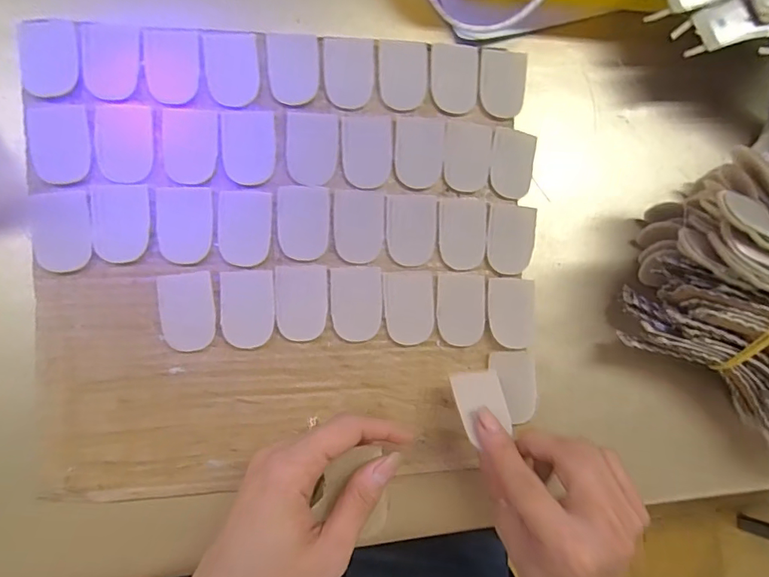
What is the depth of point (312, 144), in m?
0.300
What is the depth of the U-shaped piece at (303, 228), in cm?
29.9
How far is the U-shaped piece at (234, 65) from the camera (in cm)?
29.6
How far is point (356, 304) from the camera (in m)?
0.298
